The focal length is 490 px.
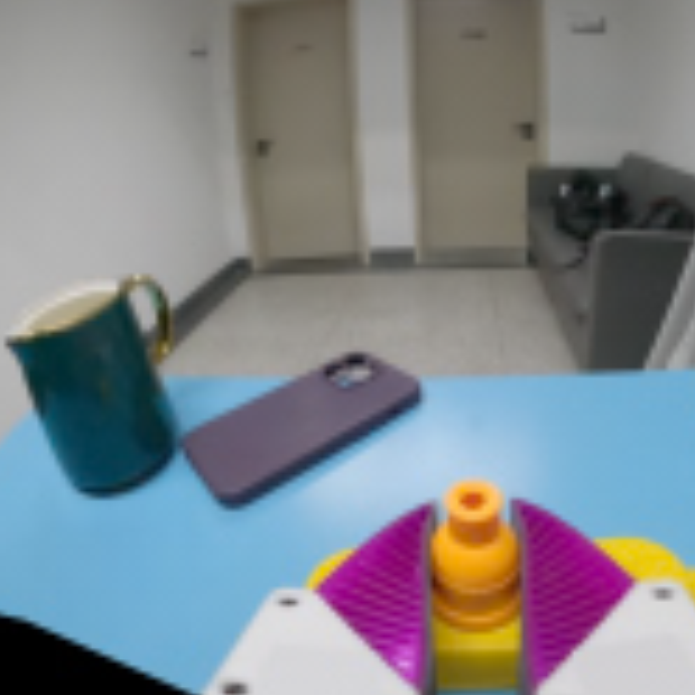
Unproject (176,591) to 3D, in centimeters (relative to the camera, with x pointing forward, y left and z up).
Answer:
(21.7, 9.4, -12.3)

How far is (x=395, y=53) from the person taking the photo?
2.881 metres

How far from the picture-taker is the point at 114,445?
10.83 inches

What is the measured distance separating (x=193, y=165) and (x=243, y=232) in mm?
724

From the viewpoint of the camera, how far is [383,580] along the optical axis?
4.41 inches

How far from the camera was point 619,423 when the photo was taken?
28.5 centimetres

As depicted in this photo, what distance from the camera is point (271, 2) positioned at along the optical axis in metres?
2.903

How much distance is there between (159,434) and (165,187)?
9.227 ft

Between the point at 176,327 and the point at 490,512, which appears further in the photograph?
the point at 176,327

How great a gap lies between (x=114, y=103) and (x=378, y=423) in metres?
2.538

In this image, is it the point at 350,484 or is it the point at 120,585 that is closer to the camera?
the point at 120,585

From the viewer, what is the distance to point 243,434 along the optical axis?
31.6 cm

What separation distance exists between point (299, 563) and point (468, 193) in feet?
11.081

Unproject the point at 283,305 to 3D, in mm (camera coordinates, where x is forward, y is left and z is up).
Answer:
(3050, 409, 256)

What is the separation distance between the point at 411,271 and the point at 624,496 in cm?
319.7

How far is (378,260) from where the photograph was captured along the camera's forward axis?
11.535ft

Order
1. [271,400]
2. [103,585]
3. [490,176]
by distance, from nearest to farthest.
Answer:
[103,585]
[271,400]
[490,176]

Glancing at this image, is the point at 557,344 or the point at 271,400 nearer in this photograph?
the point at 271,400

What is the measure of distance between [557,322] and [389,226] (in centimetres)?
151.5

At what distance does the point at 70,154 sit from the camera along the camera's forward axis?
6.051 feet

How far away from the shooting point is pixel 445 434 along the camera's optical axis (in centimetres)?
30.8

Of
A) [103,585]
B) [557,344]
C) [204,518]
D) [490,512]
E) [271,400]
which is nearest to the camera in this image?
[490,512]

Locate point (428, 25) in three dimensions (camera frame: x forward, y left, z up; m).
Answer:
(2.813, -0.444, 2.203)
